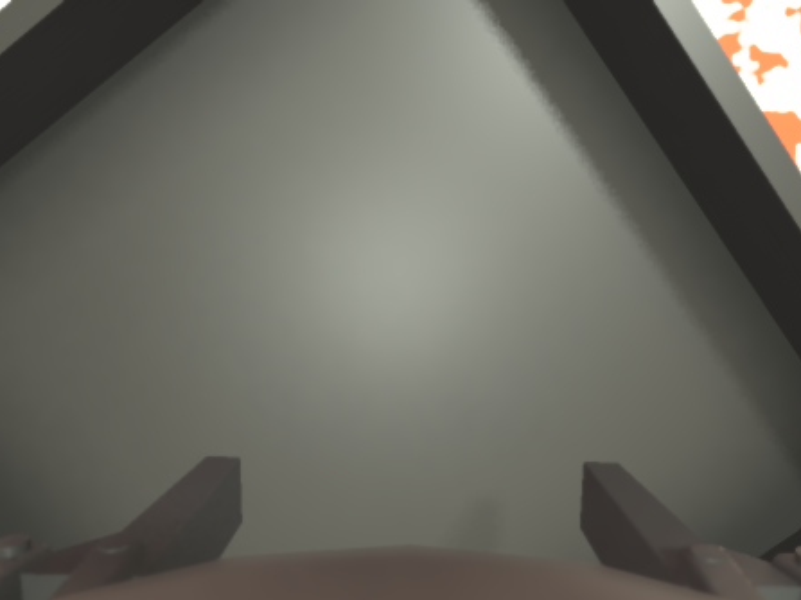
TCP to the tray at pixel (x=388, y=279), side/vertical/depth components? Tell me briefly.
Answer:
Move the gripper 7 millimeters left, 44 millimeters up and 55 millimeters forward.
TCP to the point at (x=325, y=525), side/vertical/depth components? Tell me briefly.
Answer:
Move the gripper 27 millimeters left, 32 millimeters down and 54 millimeters forward.
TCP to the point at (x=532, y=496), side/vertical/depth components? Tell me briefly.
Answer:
Move the gripper 38 millimeters right, 23 millimeters down and 56 millimeters forward.
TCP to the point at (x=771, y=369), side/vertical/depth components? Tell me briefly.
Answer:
Move the gripper 109 millimeters right, 17 millimeters up and 58 millimeters forward.
